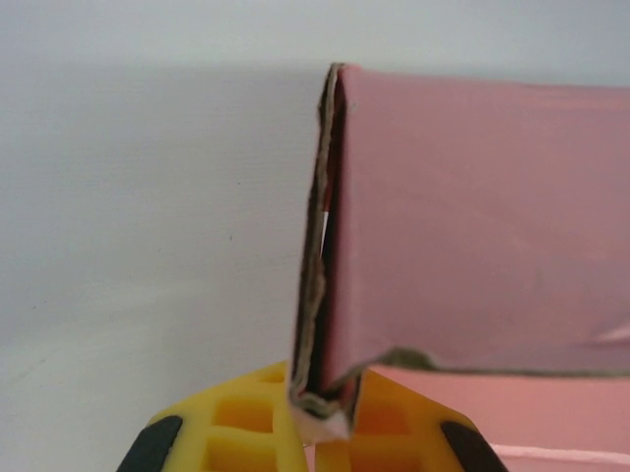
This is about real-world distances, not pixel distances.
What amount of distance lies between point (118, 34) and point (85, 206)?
13.1 cm

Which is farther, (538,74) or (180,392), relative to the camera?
(538,74)

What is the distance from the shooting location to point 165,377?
0.656 feet

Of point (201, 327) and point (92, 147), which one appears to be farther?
point (92, 147)

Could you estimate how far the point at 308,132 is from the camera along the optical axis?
270mm

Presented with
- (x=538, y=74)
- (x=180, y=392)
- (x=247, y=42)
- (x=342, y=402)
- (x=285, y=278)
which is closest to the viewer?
(x=342, y=402)

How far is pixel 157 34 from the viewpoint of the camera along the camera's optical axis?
272 millimetres

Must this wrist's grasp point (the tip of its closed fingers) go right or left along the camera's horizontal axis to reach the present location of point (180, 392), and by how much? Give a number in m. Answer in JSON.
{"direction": "left", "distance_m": 0.070}

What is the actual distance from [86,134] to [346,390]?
0.237m

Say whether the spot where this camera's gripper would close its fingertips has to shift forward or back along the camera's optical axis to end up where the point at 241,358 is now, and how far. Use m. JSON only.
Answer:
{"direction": "forward", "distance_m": 0.118}

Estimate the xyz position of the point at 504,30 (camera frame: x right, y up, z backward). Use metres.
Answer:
(0.177, 0.189, -0.352)

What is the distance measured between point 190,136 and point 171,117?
0.018m

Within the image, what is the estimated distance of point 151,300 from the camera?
0.694ft

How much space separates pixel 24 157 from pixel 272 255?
15.6 centimetres

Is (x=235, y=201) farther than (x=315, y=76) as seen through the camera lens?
No

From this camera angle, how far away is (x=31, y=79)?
241 mm

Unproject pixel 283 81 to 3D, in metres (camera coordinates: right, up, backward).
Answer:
(-0.020, 0.113, -0.281)

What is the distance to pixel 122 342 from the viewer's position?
20.1cm

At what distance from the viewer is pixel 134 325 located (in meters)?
0.205

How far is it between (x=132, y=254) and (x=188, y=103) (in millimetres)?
109

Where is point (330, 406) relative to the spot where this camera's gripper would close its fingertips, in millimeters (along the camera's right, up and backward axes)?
(1, 4, 25)

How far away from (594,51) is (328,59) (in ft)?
0.892

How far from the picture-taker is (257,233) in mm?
237

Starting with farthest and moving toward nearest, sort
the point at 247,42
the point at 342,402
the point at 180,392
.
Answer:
1. the point at 247,42
2. the point at 180,392
3. the point at 342,402

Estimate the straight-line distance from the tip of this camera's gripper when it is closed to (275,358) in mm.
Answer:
127

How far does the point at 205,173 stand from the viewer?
24.4cm

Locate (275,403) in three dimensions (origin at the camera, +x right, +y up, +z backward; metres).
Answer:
(-0.007, -0.031, -0.071)
